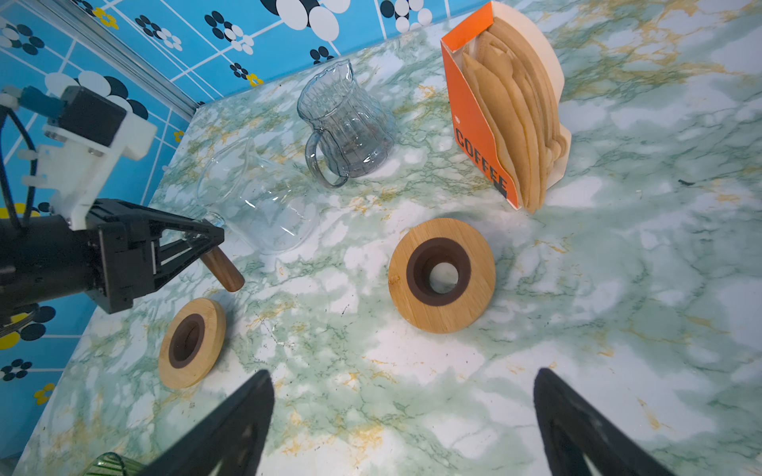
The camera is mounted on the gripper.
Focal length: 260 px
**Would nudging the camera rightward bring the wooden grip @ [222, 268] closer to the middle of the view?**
no

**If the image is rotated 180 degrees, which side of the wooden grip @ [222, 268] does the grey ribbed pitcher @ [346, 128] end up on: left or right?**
left

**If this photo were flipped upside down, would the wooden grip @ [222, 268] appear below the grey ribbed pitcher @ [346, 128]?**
no

